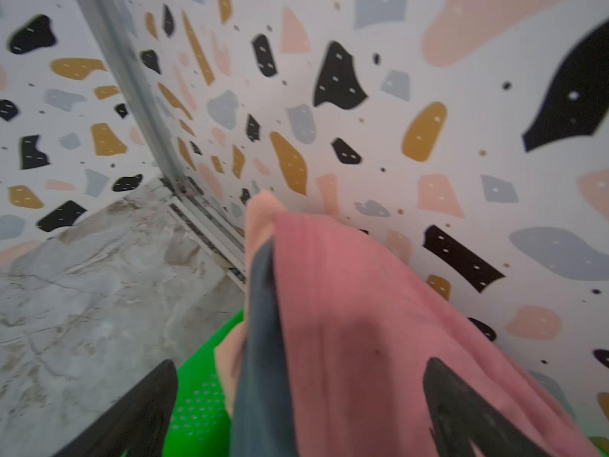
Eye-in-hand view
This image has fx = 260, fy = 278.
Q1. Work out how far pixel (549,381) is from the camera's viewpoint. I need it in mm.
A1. 183 mm.

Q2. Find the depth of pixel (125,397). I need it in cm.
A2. 7.4 cm.

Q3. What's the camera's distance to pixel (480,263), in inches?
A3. 6.7 in.

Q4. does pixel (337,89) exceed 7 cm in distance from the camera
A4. Yes.

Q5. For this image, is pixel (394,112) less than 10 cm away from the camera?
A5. No.

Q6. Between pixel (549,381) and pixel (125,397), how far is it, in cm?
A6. 25.5 cm.

